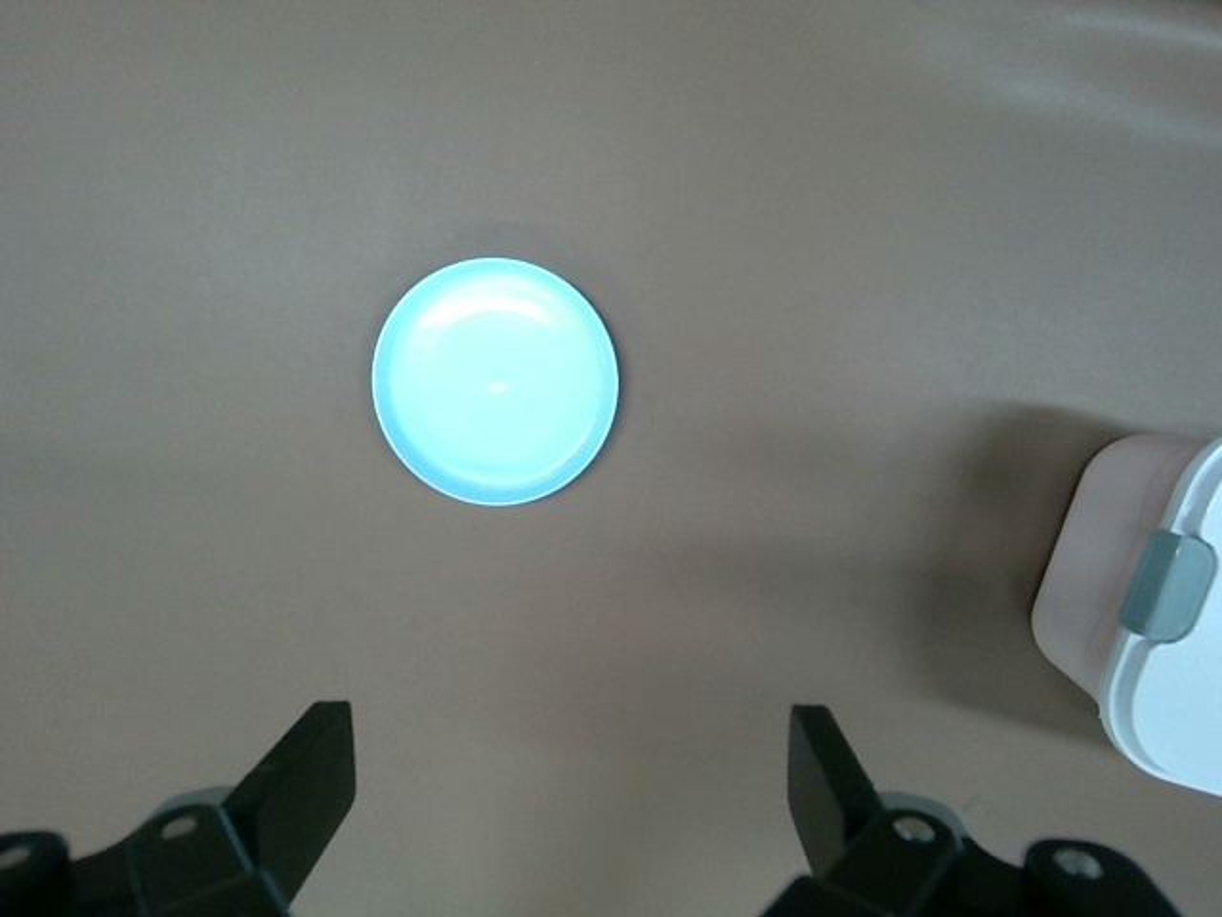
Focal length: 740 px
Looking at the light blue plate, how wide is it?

roughly 18.7 centimeters

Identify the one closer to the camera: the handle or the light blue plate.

the handle

